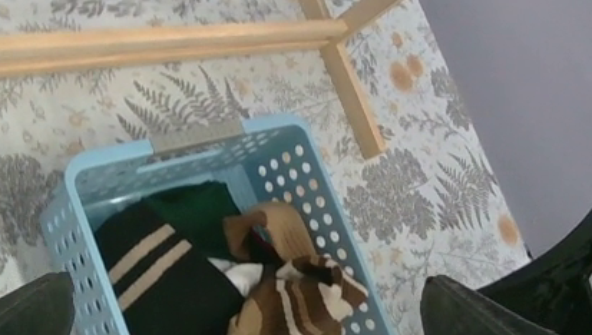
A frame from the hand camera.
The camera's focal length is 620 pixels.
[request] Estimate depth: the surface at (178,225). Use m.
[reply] 0.440
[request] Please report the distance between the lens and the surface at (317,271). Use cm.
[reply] 43.2
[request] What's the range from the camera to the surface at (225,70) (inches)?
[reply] 22.7
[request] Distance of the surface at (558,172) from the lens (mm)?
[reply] 828
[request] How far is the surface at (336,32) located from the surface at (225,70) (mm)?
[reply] 132
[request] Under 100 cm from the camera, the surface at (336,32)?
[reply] yes
